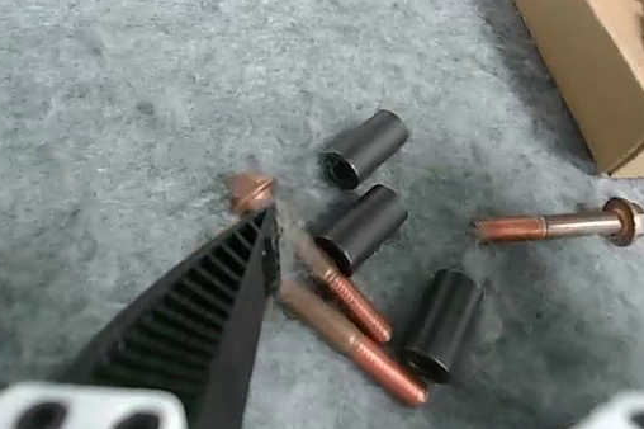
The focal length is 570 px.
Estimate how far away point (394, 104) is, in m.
0.237
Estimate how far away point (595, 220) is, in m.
0.217
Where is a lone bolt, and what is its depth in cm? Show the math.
Location: (560, 226)
Opposite edges: (480, 218), (642, 223)
Apparent size = sqrt((642 - 480)^2 + (223 - 218)^2) = 162 px
Real size: about 6.2 cm
Distance from the camera = focal length * real size / apparent size = 570 * 6.2 / 162 = 21.8 cm
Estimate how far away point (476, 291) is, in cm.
18.9
